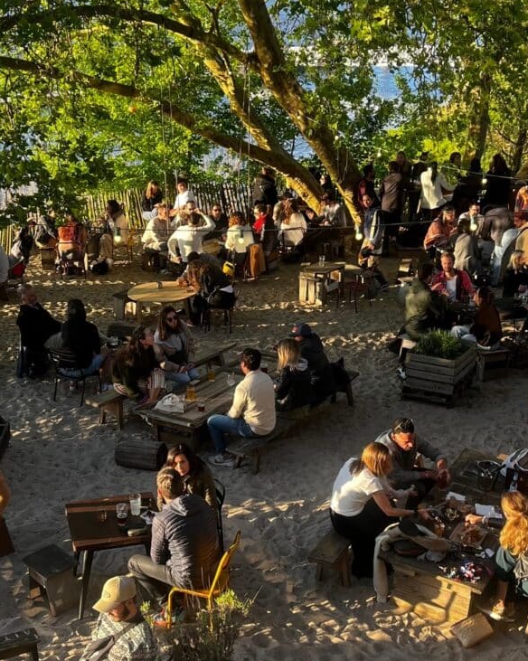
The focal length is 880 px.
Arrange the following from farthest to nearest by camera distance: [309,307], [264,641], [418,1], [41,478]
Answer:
[309,307] → [418,1] → [41,478] → [264,641]

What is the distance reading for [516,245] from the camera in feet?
44.8

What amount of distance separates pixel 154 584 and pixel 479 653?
2452 mm

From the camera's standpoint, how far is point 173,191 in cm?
2007

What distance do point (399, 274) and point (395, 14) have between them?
15.3ft

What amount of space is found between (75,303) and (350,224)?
321 inches

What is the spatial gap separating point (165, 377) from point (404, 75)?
26.4ft

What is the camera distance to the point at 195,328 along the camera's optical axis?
13134mm

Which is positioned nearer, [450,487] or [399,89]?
[450,487]

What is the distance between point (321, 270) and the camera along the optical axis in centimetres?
1392

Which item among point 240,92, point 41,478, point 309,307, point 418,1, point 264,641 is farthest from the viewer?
point 240,92

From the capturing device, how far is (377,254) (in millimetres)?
15454

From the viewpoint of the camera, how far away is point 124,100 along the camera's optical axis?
18.9 metres

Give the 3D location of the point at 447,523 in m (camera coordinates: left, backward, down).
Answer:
(-1.46, -6.96, 1.53)

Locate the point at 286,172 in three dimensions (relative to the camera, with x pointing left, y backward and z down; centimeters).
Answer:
(-43, -1725, -306)

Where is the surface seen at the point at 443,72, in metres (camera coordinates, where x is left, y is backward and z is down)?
(-2.47, -12.31, -3.55)

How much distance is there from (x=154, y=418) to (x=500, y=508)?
376 cm

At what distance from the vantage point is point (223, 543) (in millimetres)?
7736

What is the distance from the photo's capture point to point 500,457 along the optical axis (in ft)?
26.3

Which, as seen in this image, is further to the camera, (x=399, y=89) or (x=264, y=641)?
(x=399, y=89)

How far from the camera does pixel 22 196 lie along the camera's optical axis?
37.5 ft

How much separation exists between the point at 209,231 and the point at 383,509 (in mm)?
8623

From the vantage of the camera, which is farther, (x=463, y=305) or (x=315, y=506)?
(x=463, y=305)
